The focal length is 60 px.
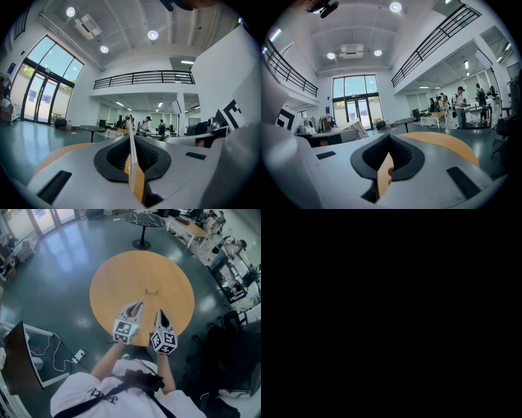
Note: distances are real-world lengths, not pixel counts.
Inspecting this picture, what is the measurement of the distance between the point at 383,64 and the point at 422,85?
3.531 meters

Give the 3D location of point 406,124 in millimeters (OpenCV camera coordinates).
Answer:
(515, 617, 1892)

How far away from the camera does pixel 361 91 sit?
4223mm

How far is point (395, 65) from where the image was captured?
409.6 cm

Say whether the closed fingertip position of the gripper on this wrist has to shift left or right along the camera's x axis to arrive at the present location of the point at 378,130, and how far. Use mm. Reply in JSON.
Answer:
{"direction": "left", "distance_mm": 771}

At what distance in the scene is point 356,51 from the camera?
2.725 meters

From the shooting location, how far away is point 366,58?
3944 millimetres

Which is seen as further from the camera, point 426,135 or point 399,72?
point 399,72

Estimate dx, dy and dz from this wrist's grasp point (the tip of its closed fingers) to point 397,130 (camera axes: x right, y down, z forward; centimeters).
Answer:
(37.0, 132.6, 309.0)

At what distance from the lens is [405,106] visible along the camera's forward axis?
499.0 cm

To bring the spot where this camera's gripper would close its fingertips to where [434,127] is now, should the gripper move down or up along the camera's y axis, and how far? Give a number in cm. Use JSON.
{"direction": "down", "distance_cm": 92.7}

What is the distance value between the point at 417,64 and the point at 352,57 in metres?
3.990

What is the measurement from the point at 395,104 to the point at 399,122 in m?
2.925

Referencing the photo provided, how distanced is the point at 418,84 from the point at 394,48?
3.071 meters

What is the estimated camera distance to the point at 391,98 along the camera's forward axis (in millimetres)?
4692

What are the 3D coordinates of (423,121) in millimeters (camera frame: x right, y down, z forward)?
(2317, 1129, 3982)

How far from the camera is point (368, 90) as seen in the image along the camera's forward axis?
4.420 metres

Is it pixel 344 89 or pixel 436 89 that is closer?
pixel 344 89

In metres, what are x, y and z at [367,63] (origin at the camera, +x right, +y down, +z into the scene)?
(-1.757, -3.138, 4.021)

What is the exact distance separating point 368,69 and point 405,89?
3.247m

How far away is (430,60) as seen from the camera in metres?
1.677

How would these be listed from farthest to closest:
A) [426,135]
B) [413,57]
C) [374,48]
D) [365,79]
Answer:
1. [365,79]
2. [374,48]
3. [413,57]
4. [426,135]

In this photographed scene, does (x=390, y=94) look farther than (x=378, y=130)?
Yes

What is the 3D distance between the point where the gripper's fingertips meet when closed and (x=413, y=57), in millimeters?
3580

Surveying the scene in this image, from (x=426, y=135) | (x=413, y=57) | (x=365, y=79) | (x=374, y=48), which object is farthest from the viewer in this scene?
(x=365, y=79)

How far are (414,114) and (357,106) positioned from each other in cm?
435.0

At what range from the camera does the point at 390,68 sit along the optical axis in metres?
4.646
